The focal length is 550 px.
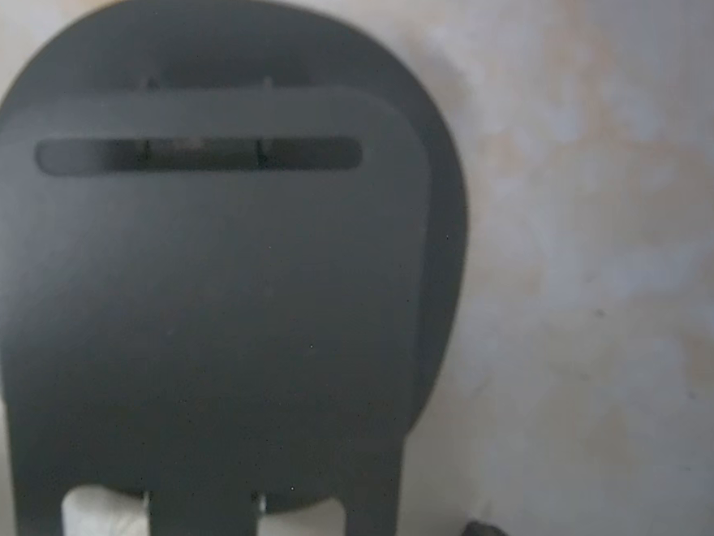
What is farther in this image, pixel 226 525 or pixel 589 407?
pixel 589 407

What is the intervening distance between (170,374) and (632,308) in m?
0.075

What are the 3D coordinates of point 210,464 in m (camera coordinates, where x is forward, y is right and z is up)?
(0.083, -0.023, -0.028)

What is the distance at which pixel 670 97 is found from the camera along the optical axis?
9.9 centimetres

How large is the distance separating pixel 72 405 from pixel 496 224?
0.072 metres

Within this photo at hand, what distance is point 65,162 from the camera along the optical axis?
0.069 m

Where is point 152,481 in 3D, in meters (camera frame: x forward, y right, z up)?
(0.081, -0.032, -0.031)

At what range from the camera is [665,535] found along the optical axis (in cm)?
11.5

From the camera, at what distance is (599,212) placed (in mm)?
101

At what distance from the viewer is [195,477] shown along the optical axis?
83mm

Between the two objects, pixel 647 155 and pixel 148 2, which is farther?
pixel 647 155

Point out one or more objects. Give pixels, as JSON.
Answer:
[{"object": "folded phone stand", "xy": [208, 252]}]

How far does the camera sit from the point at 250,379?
81mm

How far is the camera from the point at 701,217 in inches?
4.10

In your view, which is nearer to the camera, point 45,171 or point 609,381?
point 45,171

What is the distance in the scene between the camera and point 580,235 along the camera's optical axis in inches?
3.99

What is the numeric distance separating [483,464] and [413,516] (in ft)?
0.050
